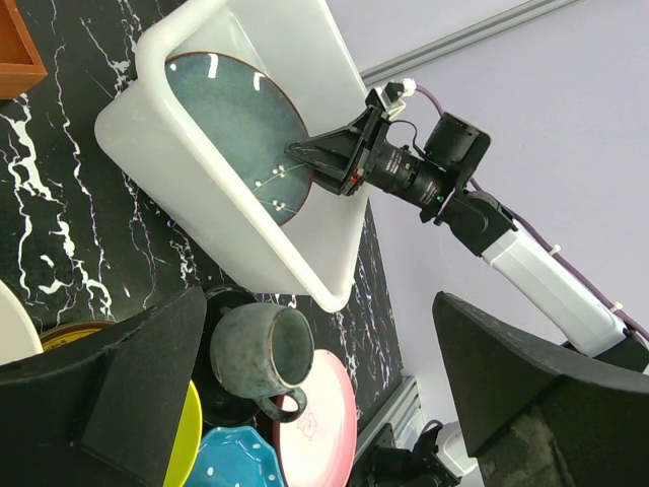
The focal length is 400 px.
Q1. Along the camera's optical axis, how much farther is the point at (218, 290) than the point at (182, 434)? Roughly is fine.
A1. 10 cm

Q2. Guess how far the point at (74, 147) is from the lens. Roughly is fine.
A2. 33 cm

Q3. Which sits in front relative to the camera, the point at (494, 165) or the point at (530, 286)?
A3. the point at (530, 286)

